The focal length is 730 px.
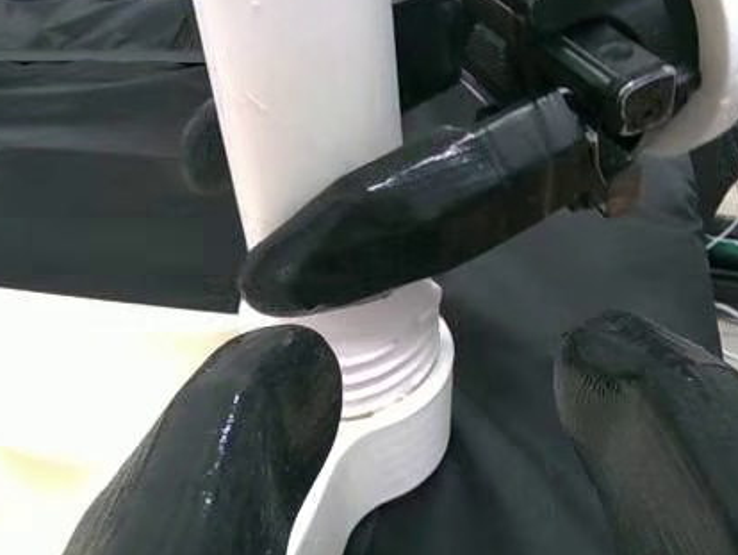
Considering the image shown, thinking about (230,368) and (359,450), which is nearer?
(230,368)

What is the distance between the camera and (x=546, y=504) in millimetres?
194

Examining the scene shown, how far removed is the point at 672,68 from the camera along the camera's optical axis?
0.14 metres

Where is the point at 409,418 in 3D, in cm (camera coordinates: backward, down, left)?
(-18.3, 3.6, -1.0)

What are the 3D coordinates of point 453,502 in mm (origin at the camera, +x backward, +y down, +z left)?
(-198, 62, -23)

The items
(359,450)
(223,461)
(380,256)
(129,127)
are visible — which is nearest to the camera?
(223,461)

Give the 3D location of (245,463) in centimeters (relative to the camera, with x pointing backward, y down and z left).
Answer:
(-6.7, 1.7, 1.2)

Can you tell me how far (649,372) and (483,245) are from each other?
0.222 ft

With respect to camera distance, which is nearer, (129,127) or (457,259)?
(457,259)

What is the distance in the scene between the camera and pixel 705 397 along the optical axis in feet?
0.23

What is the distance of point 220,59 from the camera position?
0.15 metres

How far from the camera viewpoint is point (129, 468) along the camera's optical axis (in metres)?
0.07

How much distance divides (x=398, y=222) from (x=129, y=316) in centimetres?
11.5

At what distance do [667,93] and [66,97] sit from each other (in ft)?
1.22

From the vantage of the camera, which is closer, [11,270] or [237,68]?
[237,68]

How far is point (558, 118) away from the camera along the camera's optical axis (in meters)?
0.14

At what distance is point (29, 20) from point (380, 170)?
50.1 cm

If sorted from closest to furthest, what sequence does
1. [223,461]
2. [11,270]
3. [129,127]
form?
[223,461] → [11,270] → [129,127]

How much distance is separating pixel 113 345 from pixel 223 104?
9.4cm

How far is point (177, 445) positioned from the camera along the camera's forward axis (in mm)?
67

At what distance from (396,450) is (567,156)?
89 millimetres

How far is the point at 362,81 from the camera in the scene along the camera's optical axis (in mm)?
149

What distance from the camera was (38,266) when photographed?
0.938ft
